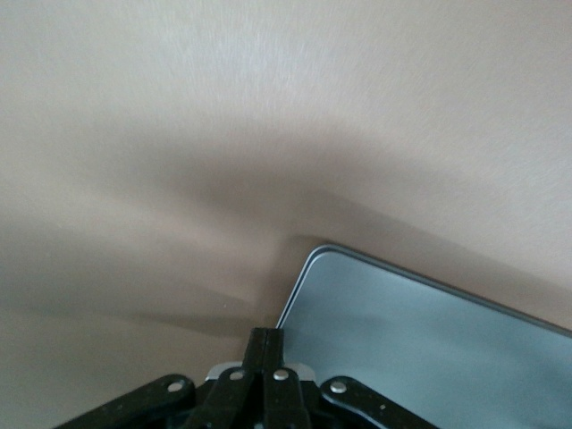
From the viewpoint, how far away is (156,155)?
14.4 cm

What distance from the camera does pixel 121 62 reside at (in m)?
0.133

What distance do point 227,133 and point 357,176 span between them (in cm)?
5.8

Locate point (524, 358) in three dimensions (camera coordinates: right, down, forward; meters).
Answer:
(0.121, 0.072, 0.177)

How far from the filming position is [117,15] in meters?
0.128

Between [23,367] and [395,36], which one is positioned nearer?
[395,36]

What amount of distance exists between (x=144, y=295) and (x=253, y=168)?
7.9 centimetres

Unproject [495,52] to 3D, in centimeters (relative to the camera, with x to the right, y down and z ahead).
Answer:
(8.3, -6.7, 13.8)

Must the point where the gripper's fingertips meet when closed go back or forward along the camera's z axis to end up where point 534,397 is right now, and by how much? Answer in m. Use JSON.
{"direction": "forward", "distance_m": 0.020}

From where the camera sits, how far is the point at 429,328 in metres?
0.168

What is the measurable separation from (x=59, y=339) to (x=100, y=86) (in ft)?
0.397

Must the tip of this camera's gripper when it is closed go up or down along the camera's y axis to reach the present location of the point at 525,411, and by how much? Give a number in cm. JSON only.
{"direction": "down", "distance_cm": 4.3}

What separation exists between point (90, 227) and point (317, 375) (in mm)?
128

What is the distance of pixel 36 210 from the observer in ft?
0.485

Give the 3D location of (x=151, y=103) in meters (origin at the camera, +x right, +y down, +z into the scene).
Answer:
(-0.055, -0.046, 0.138)

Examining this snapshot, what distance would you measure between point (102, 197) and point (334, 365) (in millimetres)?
134

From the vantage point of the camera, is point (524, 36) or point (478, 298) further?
point (478, 298)

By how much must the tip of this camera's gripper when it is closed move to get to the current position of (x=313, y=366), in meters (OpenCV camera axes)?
(0.022, 0.011, 0.007)

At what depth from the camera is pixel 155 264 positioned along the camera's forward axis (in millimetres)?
158

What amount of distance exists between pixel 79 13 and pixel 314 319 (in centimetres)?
15.7

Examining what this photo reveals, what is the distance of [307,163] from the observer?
148mm

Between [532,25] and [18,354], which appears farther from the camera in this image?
[18,354]

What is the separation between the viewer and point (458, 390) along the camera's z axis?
180mm

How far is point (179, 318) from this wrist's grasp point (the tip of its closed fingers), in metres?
0.045

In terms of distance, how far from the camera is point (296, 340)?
166mm
